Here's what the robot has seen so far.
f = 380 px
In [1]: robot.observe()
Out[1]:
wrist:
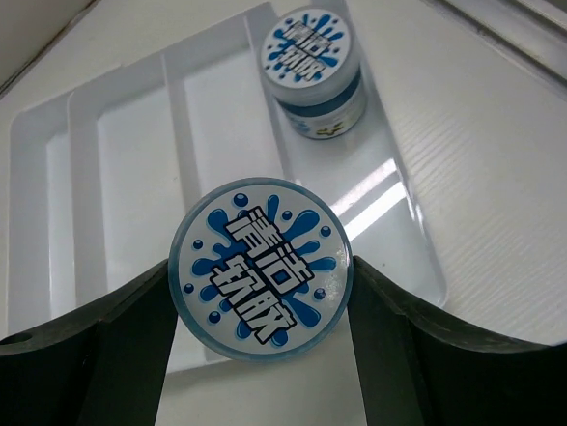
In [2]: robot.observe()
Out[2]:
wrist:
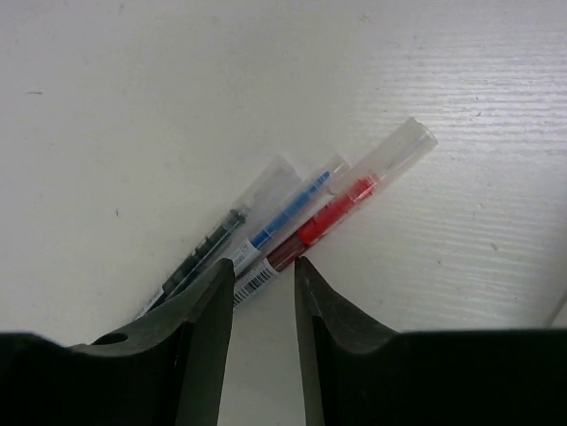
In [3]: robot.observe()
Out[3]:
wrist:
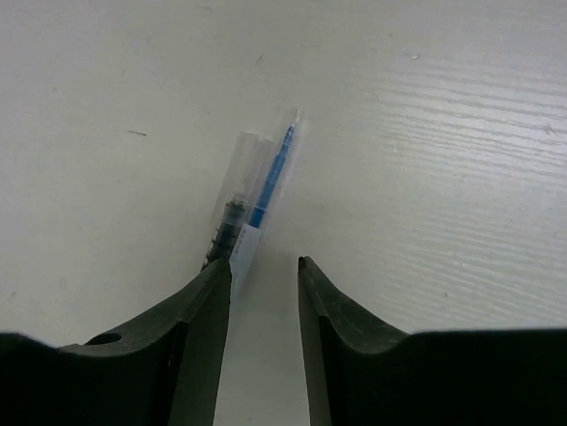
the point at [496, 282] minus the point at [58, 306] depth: -46 millimetres.
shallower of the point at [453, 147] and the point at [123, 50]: The point at [453, 147].
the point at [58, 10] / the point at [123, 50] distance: 43 millimetres.
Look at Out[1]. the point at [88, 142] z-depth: 358 millimetres.
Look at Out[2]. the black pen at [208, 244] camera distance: 178 millimetres.
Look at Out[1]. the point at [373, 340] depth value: 106 millimetres.
